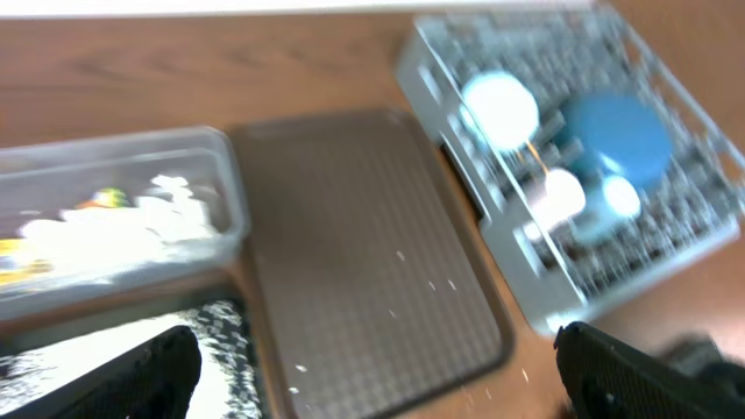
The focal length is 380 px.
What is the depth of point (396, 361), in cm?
44.0
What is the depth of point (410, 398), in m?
0.42
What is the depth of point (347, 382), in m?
0.42
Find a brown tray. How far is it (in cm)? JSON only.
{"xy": [387, 313], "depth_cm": 46.2}
